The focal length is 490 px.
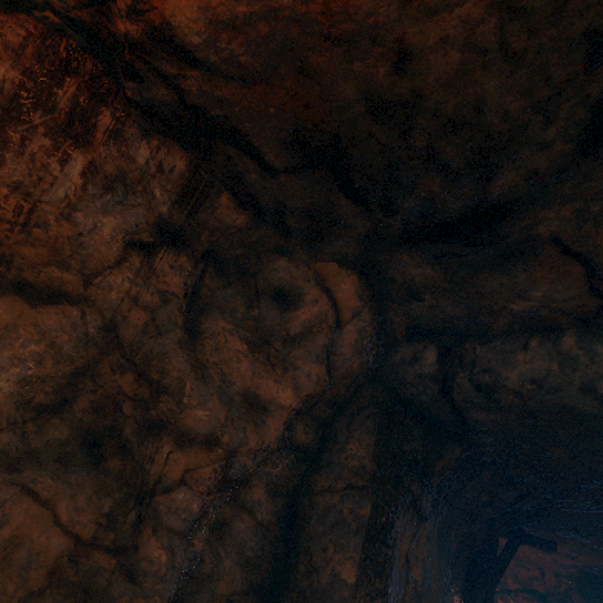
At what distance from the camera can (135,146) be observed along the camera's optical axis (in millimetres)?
4645

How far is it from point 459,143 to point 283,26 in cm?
162

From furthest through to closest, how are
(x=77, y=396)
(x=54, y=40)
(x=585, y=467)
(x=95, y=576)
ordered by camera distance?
1. (x=585, y=467)
2. (x=77, y=396)
3. (x=54, y=40)
4. (x=95, y=576)

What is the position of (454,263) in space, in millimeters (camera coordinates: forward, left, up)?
(5591, -1688, 385)

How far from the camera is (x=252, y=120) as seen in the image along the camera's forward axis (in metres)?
4.26

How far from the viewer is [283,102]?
402cm

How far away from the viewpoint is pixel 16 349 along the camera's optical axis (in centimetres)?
463

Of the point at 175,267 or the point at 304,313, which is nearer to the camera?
the point at 175,267

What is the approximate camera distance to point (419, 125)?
4.01 metres

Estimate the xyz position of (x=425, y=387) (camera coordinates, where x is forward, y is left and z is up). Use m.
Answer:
(6.79, -1.72, -1.23)

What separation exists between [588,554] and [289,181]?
34.9 feet

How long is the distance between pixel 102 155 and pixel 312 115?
6.26 feet

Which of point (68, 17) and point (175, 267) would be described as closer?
point (68, 17)

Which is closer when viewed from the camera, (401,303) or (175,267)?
(175,267)

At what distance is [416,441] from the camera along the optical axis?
23.3ft

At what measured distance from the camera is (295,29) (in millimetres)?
3486

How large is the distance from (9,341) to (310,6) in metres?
3.82

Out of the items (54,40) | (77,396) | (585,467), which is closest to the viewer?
(54,40)

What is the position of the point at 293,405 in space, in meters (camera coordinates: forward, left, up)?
(6.18, 0.11, -1.37)

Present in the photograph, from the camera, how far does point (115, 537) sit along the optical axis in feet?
14.6

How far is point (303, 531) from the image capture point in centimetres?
611

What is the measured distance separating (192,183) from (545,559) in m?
12.1

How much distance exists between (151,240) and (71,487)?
2631mm
